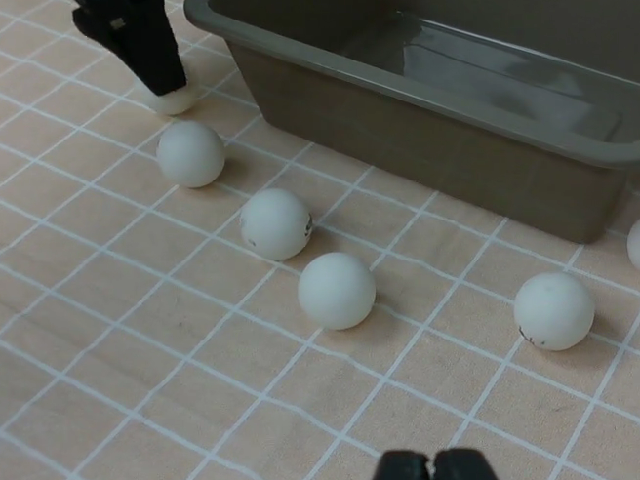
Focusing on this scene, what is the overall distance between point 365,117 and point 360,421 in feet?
0.613

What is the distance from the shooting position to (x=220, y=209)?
545 millimetres

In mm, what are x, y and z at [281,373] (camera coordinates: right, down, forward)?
(-19, 67, 447)

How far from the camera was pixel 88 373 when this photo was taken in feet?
1.510

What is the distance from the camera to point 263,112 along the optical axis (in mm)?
593

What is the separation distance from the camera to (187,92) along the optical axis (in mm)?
618

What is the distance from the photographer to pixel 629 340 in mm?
441

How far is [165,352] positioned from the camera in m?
0.464

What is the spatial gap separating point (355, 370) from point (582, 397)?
11.3 centimetres

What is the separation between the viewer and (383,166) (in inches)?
21.75

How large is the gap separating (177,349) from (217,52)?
0.947ft

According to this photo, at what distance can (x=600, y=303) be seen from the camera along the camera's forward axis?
46.1cm

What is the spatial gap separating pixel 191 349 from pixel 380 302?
102 mm

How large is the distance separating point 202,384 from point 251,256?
0.308ft

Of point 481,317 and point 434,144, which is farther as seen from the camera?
point 434,144

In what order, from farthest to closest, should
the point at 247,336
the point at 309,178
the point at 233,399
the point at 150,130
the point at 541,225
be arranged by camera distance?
the point at 150,130 > the point at 309,178 > the point at 541,225 > the point at 247,336 > the point at 233,399

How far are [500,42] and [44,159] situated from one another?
328 mm

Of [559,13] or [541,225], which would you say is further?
[559,13]

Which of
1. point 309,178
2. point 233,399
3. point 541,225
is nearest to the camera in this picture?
point 233,399

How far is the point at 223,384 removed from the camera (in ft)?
1.460

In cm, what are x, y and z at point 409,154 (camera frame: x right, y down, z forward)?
(5.3, -5.1, 52.3)

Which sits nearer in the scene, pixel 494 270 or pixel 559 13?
pixel 494 270

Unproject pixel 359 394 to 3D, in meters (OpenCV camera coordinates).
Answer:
(0.019, 0.076, 0.432)
